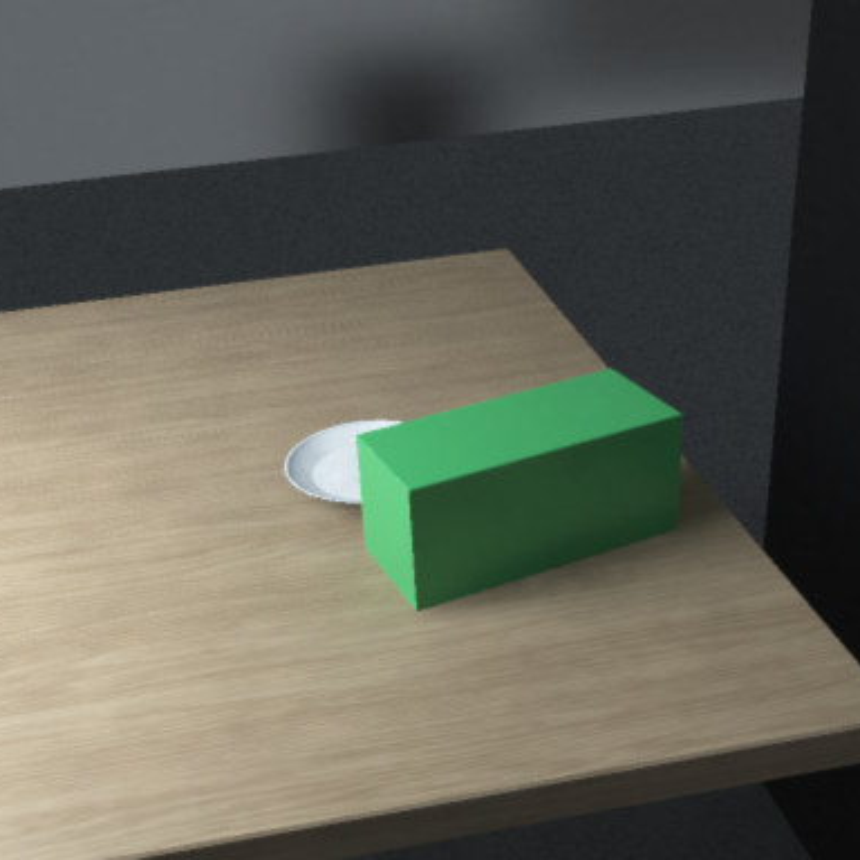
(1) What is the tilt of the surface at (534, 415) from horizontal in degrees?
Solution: 0
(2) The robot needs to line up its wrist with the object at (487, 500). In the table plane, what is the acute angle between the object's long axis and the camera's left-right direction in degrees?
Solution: 25
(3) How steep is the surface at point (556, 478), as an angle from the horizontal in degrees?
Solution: 90
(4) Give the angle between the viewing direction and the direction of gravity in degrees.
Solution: 63
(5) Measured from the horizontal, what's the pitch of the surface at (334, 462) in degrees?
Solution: 2
